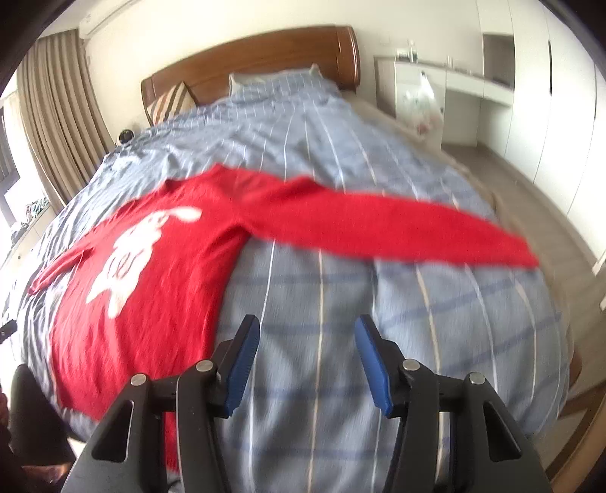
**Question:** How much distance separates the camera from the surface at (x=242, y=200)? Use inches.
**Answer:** About 12.0 inches from the camera.

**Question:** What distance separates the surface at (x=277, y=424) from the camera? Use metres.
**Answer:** Maybe 0.135 metres.

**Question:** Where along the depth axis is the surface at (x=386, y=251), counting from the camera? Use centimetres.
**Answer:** I'd estimate 21.0 centimetres.

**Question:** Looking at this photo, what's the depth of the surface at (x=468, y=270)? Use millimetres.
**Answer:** It's 174 millimetres away.

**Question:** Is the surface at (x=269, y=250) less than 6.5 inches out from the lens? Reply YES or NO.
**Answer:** NO

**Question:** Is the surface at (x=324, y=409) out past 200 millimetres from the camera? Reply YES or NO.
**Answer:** NO

